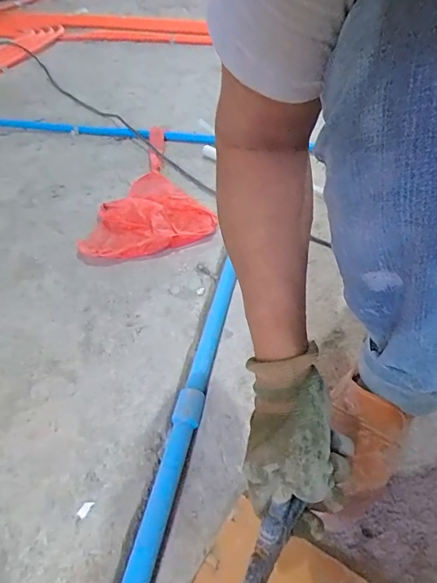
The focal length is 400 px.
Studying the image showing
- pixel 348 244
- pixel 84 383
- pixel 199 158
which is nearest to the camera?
pixel 348 244

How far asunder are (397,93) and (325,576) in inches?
16.23

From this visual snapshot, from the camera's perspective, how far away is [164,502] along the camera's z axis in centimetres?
44.2

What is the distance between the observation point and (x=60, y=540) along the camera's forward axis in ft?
1.389

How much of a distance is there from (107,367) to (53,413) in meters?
0.086

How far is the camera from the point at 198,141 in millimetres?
983

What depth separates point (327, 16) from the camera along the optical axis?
0.608ft

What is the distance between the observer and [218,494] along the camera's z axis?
1.484 feet

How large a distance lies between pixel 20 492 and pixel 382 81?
0.518 m

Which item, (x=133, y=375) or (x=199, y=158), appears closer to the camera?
(x=133, y=375)

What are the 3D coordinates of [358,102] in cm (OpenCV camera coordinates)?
(6.5, -8.8, 17.9)

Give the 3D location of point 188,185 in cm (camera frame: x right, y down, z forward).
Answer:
(-6.5, -23.2, 86.0)

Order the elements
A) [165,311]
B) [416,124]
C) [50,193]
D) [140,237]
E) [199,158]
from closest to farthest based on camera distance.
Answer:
[416,124] < [165,311] < [140,237] < [50,193] < [199,158]

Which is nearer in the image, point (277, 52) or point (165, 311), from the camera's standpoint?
point (277, 52)

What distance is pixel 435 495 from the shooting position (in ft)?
1.410

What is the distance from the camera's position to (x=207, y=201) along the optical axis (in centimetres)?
80.7

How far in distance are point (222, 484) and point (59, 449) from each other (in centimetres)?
19.9

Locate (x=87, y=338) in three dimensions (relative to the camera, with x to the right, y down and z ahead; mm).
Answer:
(-194, 69, 595)

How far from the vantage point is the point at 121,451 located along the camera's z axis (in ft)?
1.577

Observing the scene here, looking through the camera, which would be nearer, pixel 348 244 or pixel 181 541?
pixel 348 244

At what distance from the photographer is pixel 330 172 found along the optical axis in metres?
0.229

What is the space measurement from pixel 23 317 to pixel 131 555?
0.380m

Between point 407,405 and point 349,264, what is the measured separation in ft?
0.743
